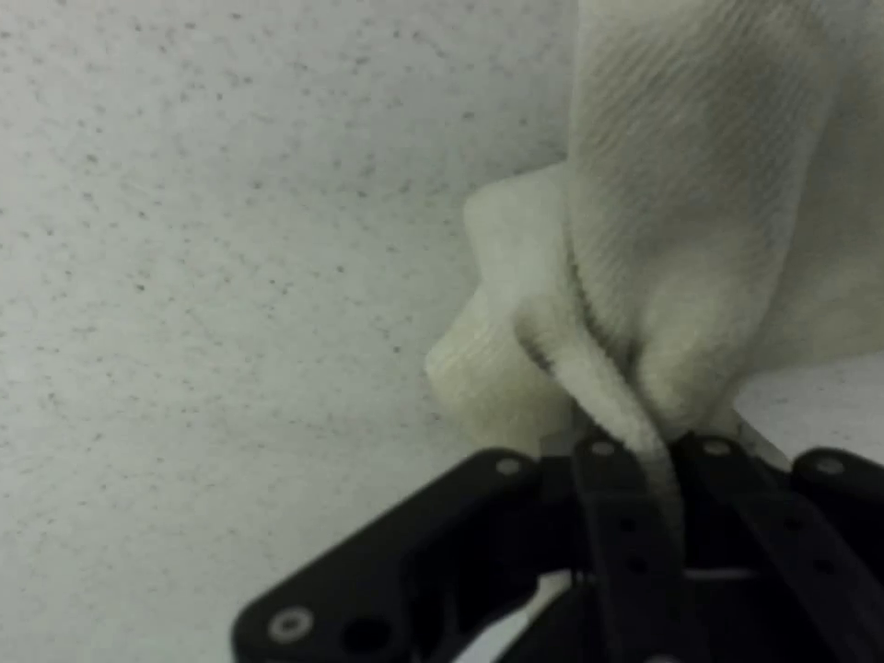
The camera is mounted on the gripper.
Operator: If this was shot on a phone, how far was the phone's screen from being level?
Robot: 38°
